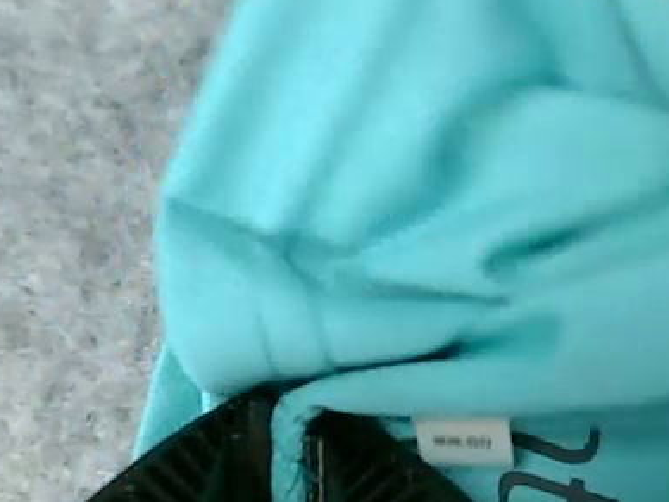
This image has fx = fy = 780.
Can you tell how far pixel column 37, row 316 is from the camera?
approx. 0.123 m
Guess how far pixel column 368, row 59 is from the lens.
approx. 0.107 m
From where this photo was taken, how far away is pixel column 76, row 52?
approx. 0.117 m
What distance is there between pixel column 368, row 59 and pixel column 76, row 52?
approx. 0.044 m
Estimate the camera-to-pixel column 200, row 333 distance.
approx. 0.113 m
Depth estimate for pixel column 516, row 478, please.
approx. 0.114 m
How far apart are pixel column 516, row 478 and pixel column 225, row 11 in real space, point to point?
approx. 0.080 m
